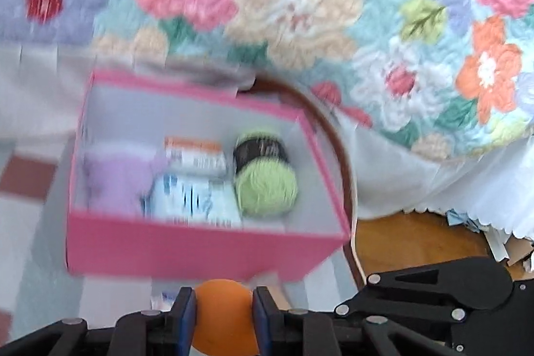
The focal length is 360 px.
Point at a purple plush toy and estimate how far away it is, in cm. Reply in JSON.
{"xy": [120, 180], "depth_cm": 38.6}
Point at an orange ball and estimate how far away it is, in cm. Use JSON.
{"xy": [224, 333], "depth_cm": 14.1}
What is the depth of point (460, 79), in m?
0.37
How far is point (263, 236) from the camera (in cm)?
33.2
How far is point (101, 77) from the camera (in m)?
0.38
